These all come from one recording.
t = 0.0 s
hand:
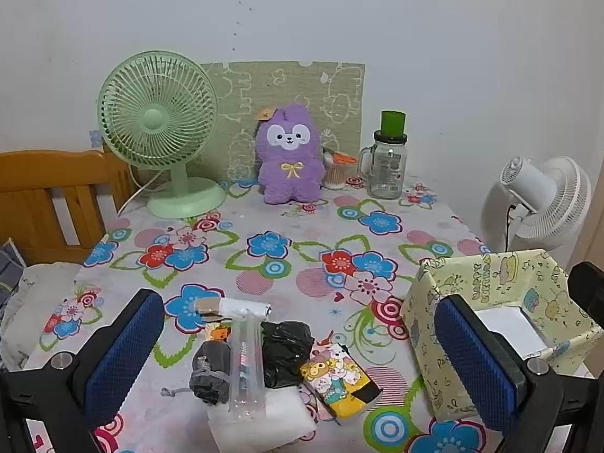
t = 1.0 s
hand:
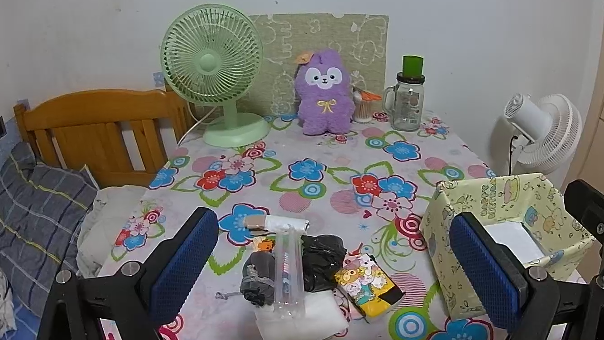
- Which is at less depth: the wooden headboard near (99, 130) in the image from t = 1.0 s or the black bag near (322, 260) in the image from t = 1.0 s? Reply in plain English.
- The black bag is in front.
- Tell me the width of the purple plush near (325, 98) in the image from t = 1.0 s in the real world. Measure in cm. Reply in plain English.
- It's about 14.3 cm across.
